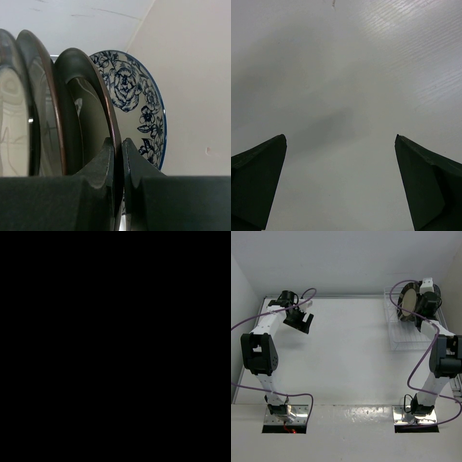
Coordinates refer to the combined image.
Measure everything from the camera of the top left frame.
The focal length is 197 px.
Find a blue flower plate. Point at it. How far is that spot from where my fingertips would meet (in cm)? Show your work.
Where the fingertips would meet: pixel (119, 142), depth ~ 14.9 cm
Blue flower plate: pixel (134, 91), depth ~ 23.9 cm
Forward = object depth - fingertip depth = 23.9 - 14.9 = 9.0 cm
Right of the fingertips ~ 1.7 cm
Down from the fingertips ~ -4.8 cm
Distance = sqrt(forward**2 + right**2 + down**2) = sqrt(9.0**2 + 1.7**2 + (-4.8)**2) = 10.3 cm
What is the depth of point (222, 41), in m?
0.272
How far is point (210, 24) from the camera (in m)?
0.284
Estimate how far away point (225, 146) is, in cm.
28.2
